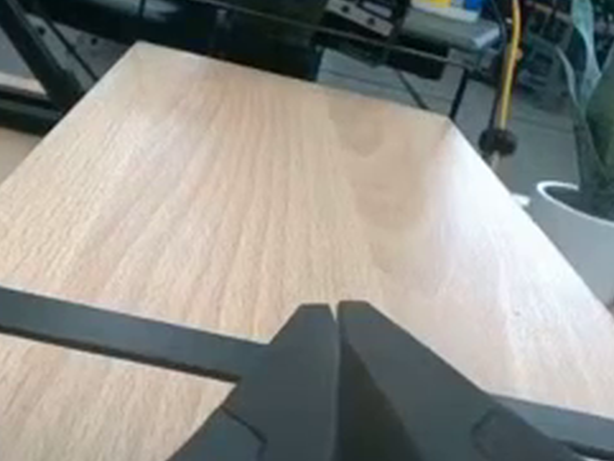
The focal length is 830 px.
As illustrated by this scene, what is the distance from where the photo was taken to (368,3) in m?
1.076

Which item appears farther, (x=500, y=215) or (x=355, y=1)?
(x=355, y=1)

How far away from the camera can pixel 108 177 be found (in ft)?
0.856

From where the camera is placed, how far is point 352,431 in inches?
3.51

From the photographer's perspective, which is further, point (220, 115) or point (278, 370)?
point (220, 115)

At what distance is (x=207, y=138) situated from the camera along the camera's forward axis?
0.331 meters

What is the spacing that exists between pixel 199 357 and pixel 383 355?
36mm

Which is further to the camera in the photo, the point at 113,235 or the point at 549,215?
the point at 549,215

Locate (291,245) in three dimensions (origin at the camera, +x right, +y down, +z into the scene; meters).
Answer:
(-0.005, 0.004, 0.250)

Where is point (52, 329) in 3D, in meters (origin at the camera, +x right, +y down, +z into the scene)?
(-0.035, 0.014, 0.112)

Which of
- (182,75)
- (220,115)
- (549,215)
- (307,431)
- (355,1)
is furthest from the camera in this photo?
(355,1)

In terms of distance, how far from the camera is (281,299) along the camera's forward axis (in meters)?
0.215

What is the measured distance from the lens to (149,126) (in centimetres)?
32.4

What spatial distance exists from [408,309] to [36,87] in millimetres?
672

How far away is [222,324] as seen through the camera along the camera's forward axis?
0.636 feet

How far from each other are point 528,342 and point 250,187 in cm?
11.0

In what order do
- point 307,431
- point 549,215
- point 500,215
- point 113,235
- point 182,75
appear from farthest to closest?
point 549,215 > point 182,75 > point 500,215 > point 113,235 > point 307,431

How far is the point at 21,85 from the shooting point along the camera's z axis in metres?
0.813

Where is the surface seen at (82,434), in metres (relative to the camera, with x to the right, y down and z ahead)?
(-0.039, 0.035, 0.142)

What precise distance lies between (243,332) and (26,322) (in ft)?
0.283

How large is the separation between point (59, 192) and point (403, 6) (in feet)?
2.965

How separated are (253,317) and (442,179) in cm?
18.4

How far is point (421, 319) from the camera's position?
225 mm
